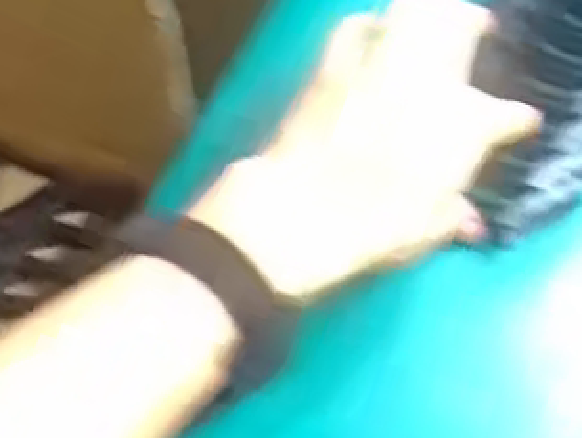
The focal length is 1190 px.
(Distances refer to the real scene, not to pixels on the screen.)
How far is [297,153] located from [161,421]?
127mm

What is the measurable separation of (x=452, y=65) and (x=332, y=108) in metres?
0.058

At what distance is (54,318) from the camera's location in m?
0.380

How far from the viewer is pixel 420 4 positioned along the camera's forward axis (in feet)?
1.664

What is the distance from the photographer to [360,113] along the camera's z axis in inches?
18.82

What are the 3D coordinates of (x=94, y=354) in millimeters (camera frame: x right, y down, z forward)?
(-60, 42, 376)

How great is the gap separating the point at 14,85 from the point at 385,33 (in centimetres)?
57.5

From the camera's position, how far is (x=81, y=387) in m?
0.369

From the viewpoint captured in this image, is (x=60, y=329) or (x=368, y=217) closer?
(x=60, y=329)

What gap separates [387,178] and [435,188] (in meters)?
0.019

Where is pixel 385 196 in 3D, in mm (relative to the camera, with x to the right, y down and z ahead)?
(37, -9, 458)

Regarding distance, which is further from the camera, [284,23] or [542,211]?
[284,23]

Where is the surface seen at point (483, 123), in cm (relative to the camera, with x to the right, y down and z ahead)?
(7.9, -3.9, 48.4)

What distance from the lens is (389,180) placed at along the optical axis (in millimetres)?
464

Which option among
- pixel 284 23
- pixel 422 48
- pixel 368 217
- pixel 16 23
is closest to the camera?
pixel 368 217

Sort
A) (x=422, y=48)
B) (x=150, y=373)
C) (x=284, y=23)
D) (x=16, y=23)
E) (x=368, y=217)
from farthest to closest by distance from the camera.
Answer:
(x=16, y=23), (x=284, y=23), (x=422, y=48), (x=368, y=217), (x=150, y=373)

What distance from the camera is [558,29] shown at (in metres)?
0.561

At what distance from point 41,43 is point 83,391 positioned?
677 millimetres

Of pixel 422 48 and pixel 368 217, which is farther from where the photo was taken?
pixel 422 48

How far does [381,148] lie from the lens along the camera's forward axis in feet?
1.548

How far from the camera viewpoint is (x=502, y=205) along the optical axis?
1.720 feet

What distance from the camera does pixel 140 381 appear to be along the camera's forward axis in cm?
37.2

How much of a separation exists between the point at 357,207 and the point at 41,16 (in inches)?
23.96
